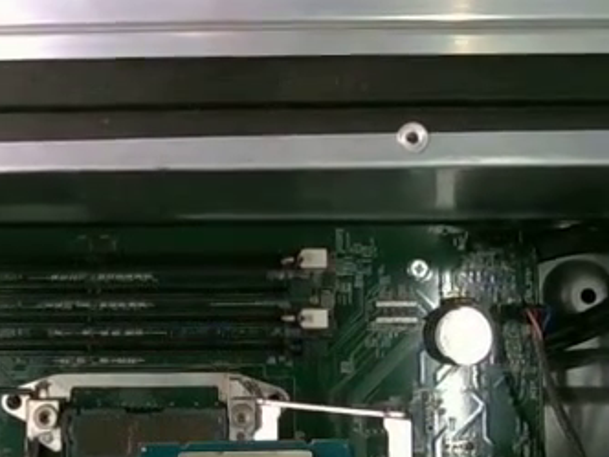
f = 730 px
### What's the distance from my viewpoint to the point at (600, 300) (cm)? Reply in plain English.
The camera is 29.2cm from the point at (600, 300).

### For my depth test, please say which of the point at (327, 166) and the point at (46, 391) is the farther object. Reply in plain English.
The point at (46, 391) is farther.

### Say the depth of the point at (351, 353). Use cm. Reply in plain English.
It's 26.5cm away.

### i need the depth for the point at (582, 413)
Use cm. Reply in plain English.
I'd say 28.7cm.

### What is the depth value of the point at (19, 169) (cm)? Reply in plain English.
I'd say 11.2cm.

### What's the distance to the point at (558, 388) from the camera position (cm)? Reply in plain English.
Somewhere near 29.0cm.

